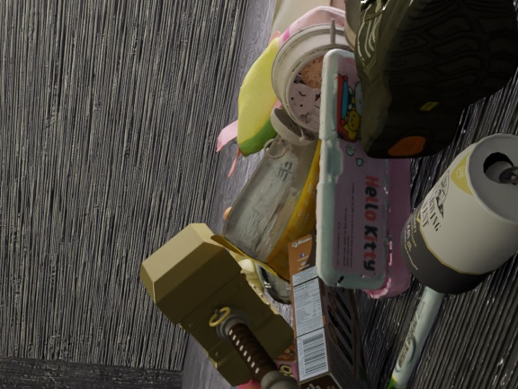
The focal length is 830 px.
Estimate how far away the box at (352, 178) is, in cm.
71.9
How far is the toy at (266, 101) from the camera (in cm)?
94.1
